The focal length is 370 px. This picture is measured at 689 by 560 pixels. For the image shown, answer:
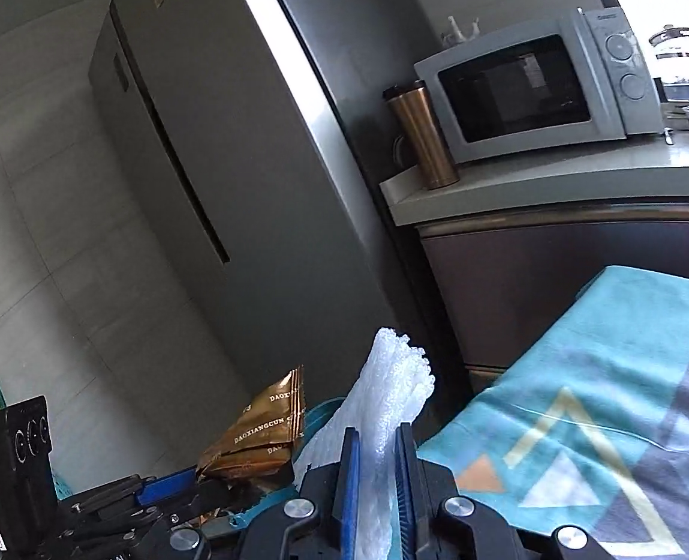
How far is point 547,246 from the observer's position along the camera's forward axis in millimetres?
497

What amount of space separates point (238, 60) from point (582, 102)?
0.596 m

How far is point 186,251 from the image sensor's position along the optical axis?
112.4 cm

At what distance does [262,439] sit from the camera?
18.8cm

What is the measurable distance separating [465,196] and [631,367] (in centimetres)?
40.1

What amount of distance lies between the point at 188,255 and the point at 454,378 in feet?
2.906

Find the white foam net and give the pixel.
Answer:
[383, 412]

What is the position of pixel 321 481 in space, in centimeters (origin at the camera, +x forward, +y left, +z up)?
(8.4, 0.7, -5.1)

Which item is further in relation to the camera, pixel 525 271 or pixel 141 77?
pixel 141 77

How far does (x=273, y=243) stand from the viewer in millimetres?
789

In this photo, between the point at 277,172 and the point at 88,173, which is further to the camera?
the point at 88,173

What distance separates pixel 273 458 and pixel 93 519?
14.6 cm

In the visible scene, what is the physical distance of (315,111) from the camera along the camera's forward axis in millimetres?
580

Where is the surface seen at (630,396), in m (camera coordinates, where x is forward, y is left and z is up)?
(0.181, -0.189, -0.068)

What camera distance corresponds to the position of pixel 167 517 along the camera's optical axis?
0.515 ft

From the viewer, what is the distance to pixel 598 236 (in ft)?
1.415

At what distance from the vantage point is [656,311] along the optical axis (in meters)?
0.232

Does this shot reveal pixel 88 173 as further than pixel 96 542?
Yes
